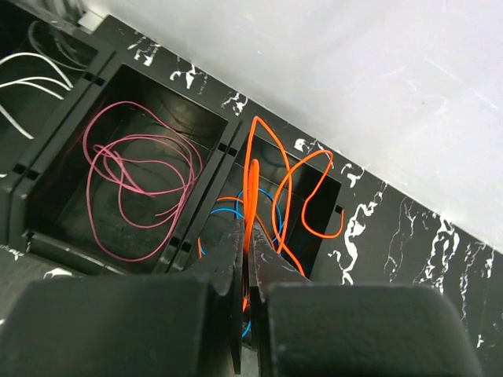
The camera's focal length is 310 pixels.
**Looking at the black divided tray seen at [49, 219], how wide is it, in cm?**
around 12.0 cm

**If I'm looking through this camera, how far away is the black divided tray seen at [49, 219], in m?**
around 0.266 m

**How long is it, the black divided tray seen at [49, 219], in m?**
around 0.174 m

